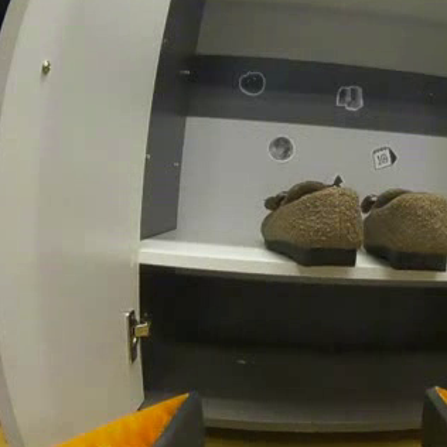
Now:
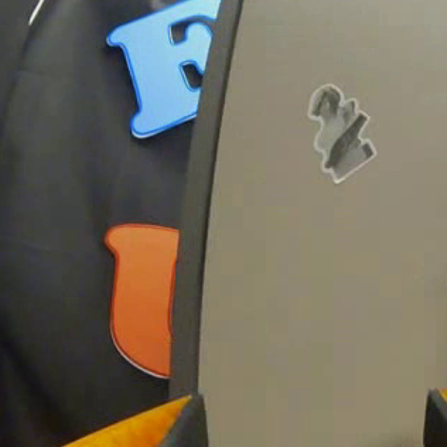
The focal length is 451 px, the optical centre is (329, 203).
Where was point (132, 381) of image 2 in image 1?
hidden
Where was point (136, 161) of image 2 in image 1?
hidden
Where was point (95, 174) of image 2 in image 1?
hidden
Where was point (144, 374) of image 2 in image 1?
hidden
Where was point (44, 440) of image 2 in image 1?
hidden
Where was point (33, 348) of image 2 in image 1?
hidden
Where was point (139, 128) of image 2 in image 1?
hidden
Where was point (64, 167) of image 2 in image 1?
hidden
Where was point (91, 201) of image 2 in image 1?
hidden
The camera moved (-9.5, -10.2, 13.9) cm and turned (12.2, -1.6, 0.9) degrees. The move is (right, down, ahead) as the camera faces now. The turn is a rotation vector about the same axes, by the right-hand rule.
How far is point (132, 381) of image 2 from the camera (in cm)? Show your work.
In image 1: hidden, so can't triangulate
Estimated depth ≈ 64.6 cm
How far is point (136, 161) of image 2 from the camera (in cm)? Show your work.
In image 1: hidden, so can't triangulate
Estimated depth ≈ 75.9 cm
